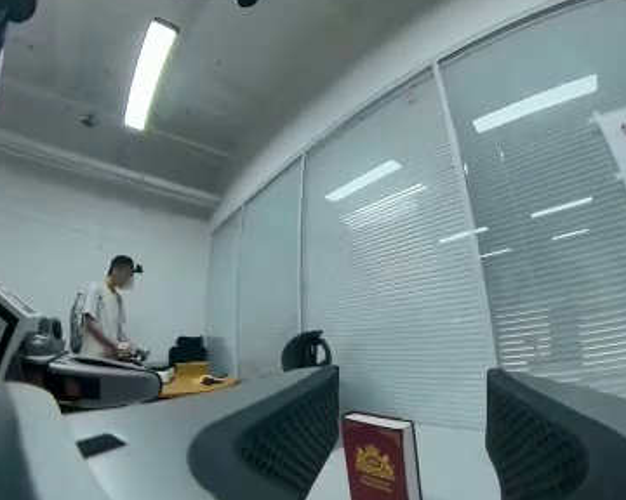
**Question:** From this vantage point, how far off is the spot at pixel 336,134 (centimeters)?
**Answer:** About 162.8 centimeters.

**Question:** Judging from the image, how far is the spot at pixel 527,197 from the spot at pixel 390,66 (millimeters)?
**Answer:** Roughly 1172 millimeters in a straight line.

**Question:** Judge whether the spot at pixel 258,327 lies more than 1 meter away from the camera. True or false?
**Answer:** True

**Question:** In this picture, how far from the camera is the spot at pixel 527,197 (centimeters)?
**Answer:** I'd say 63.6 centimeters.

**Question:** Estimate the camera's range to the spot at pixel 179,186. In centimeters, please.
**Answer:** Its depth is about 333.2 centimeters.

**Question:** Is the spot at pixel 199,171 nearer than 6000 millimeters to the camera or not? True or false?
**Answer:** True

